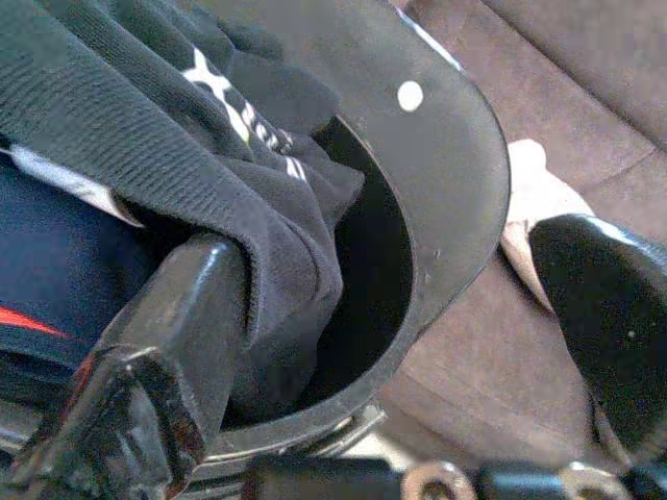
What's the camera depth reading for the point at column 274, row 433? Answer in a sentence.
That's 155 mm.
The point at column 274, row 433 is how far from the point at column 84, row 190? Tell me briefly.
Just about 111 mm.
What distance is the point at column 211, row 135 from the camera at? Answer in a sentence.
I'd say 131 mm.
How far apart are the point at column 169, row 170 and the point at column 81, row 159 in real space, point to point? Tell me briefly.
Around 17 mm.
